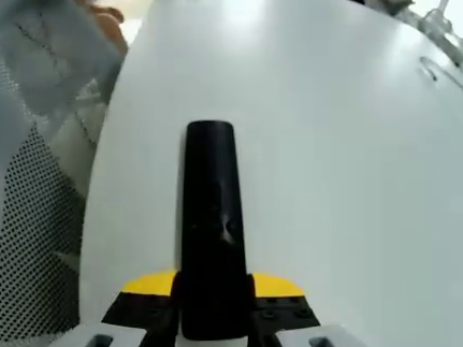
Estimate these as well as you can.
(1) How wide should I open the fingers to get around the long black remote control?
a: 16.6 cm
b: 7.6 cm
c: 3.5 cm
Solution: c
(2) distance camera the long black remote control
a: 16.2 cm
b: 6.8 cm
c: 4.4 cm
d: 10.5 cm
Solution: d
